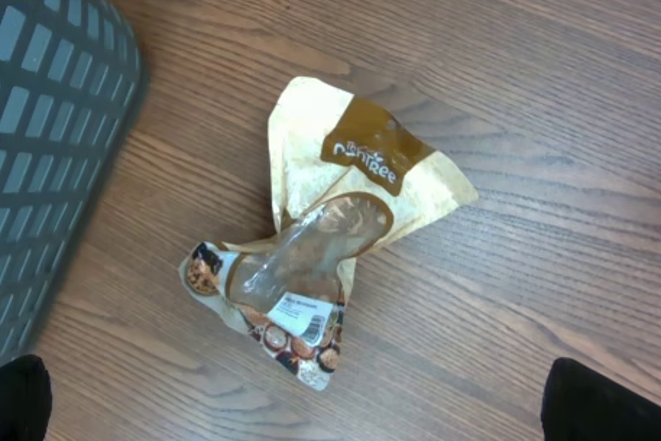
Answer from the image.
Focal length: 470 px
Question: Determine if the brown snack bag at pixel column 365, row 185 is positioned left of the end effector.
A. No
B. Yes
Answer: A. No

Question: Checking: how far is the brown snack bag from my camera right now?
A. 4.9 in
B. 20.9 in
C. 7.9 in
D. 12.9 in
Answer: D. 12.9 in

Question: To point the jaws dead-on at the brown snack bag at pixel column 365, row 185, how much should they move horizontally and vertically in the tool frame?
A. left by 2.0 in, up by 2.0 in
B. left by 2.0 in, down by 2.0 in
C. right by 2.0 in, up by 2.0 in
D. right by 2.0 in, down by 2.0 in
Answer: D. right by 2.0 in, down by 2.0 in

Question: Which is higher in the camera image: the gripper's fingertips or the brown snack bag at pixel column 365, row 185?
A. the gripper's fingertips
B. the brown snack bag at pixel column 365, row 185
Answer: B. the brown snack bag at pixel column 365, row 185

